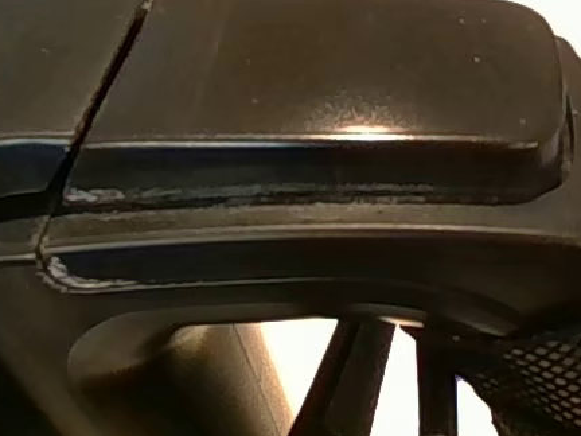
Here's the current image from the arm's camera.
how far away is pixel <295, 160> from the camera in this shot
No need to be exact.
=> 81 mm
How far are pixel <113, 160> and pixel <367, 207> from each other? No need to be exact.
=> 23 mm
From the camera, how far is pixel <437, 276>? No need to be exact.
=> 81 mm
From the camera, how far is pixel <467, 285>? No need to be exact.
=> 82 mm
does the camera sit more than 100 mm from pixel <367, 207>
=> no
